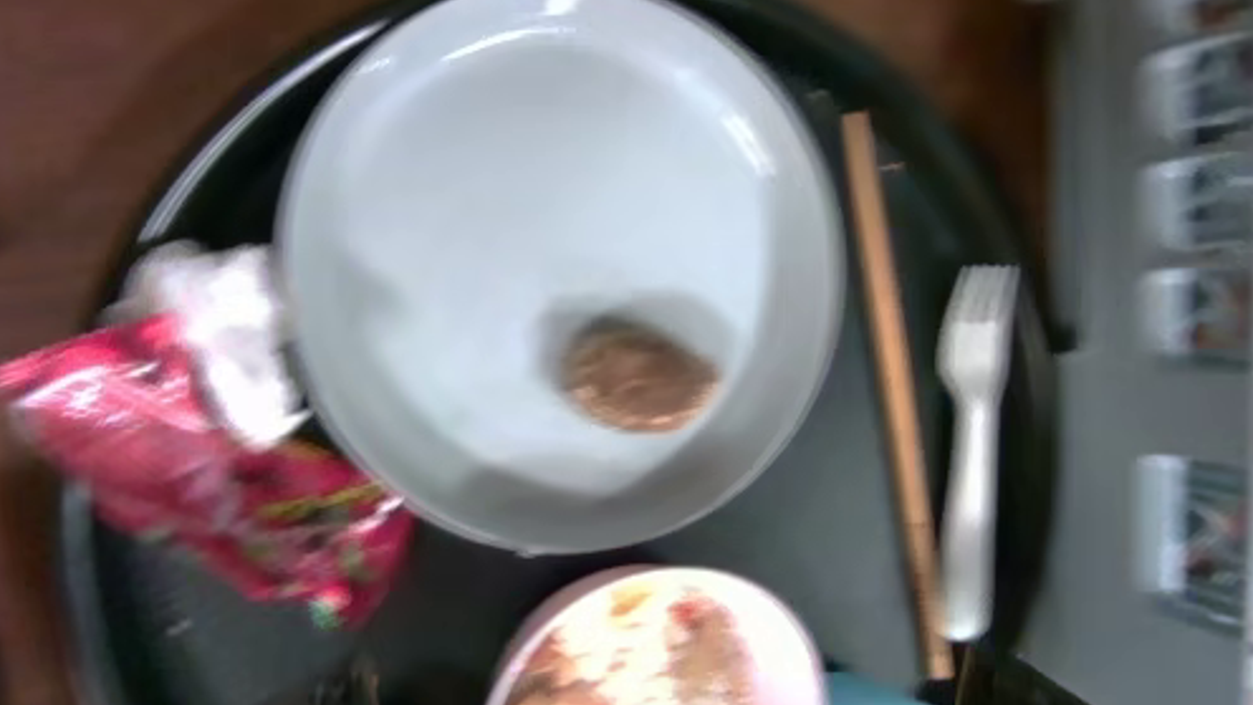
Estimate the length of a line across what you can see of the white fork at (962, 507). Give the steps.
Actual size: about 16.0 cm
Endpoints: (953, 640), (981, 267)
Apparent size = sqrt((981 - 953)^2 + (640 - 267)^2) = 374 px
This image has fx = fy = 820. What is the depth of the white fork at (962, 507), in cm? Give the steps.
Depth = focal length * actual size / apparent size = 820 * 16.0 / 374 = 35.1 cm
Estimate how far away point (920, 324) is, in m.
0.342
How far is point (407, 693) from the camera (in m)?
0.283
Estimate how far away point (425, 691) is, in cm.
28.5
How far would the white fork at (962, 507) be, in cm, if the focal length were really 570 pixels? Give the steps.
Depth = focal length * actual size / apparent size = 570 * 16.0 / 374 = 24.4 cm
